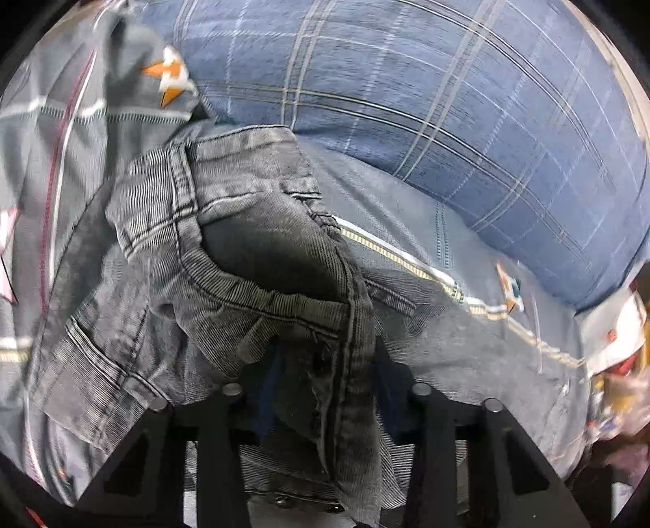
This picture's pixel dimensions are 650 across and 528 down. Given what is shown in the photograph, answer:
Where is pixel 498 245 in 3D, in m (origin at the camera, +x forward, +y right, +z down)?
(0.344, 0.293, -0.056)

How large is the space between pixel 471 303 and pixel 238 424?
0.827 feet

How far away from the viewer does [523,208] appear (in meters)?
0.273

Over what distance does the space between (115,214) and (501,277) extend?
0.432 metres

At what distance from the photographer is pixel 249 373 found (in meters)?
0.082

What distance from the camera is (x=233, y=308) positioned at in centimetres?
11.1

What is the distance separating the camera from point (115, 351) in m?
0.111

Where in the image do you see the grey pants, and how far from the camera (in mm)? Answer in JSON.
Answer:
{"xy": [243, 243], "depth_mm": 123}

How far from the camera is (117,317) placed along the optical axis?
0.120m

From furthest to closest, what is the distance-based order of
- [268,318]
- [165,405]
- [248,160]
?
[248,160], [268,318], [165,405]

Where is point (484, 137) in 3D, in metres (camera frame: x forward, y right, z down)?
(0.218, 0.191, -0.169)

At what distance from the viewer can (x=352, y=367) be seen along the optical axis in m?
0.099

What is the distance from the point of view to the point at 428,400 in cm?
6.7

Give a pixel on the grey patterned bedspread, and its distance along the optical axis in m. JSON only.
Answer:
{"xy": [466, 252], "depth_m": 0.273}

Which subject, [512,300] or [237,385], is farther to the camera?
[512,300]

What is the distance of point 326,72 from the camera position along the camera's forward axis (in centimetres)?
19.6

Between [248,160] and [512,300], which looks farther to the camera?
[512,300]

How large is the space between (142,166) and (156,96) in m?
0.168

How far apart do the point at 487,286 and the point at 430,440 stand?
276 mm

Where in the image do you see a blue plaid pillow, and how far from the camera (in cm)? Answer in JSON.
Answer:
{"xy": [447, 101], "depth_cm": 19.9}
